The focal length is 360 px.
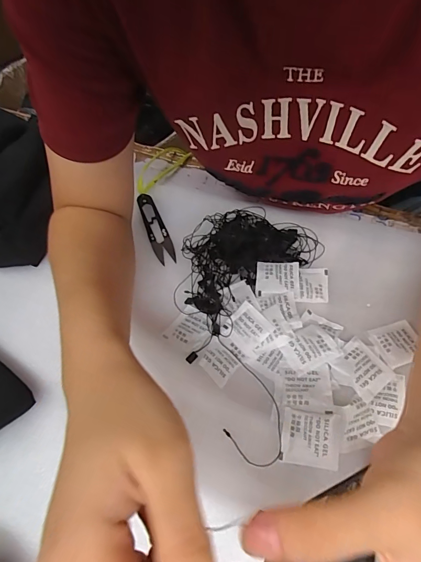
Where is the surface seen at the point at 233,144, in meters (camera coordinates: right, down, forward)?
(0.018, -0.105, 0.274)

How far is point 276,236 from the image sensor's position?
38.0cm

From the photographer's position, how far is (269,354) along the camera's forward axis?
31.1 centimetres

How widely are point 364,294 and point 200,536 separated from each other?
283 mm

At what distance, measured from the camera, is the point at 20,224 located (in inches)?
14.39

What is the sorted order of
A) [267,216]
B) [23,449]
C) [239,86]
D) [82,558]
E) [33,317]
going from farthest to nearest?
[267,216] → [33,317] → [23,449] → [239,86] → [82,558]

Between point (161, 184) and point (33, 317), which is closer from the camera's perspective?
point (33, 317)

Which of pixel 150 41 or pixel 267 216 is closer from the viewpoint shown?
pixel 150 41

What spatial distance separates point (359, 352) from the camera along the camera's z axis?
30.1cm

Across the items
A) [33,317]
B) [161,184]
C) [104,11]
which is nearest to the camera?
[104,11]

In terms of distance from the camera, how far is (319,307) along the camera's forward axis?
1.104 feet

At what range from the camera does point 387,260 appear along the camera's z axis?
1.225 feet

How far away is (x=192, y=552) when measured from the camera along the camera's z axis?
116 millimetres

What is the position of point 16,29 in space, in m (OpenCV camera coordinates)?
(-0.126, -0.163, 0.231)

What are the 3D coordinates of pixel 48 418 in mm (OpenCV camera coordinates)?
(-136, 115, 300)

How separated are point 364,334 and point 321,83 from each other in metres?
0.207

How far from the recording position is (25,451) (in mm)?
284

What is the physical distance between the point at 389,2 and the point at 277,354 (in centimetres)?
24.6

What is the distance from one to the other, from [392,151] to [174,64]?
0.514ft

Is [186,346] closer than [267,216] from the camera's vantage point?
Yes

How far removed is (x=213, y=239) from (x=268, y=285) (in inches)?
3.05

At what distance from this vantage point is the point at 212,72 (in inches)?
9.36

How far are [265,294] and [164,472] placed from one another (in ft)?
0.766
